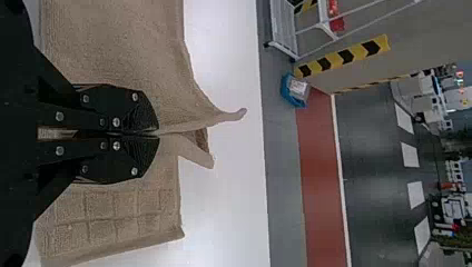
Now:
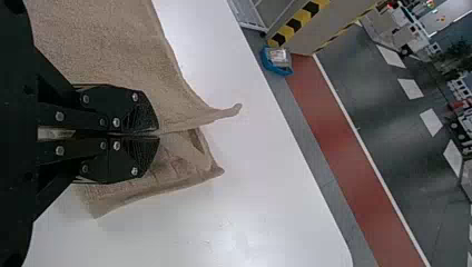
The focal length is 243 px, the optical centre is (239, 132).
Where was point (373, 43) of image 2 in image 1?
[392, 101]
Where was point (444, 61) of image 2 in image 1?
[451, 140]
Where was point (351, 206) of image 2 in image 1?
[308, 251]
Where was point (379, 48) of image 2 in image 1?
[396, 107]
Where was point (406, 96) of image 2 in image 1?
[403, 161]
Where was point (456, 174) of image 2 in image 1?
[419, 251]
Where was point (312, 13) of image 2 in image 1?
[344, 61]
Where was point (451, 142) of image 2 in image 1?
[425, 219]
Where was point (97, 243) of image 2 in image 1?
out of view
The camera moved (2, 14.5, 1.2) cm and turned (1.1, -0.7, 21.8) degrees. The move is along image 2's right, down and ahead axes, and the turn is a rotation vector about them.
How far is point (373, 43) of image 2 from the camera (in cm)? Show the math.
In image 1: (392, 101)
Lens distortion: small
With the camera's turn undone = (392, 101) rotated by (-1.1, 0.7, -21.8) degrees = (374, 50)
Shift in y = 50 − 43 = 7 px, too small to triangulate
Estimated depth ≈ 567.4 cm
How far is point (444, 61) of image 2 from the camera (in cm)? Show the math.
In image 1: (451, 140)
Lens distortion: small
With the camera's turn undone = (451, 140) rotated by (-1.1, 0.7, -21.8) degrees = (444, 64)
Shift in y = 64 − 61 = 3 px, too small to triangulate
Estimated depth ≈ 1013.7 cm
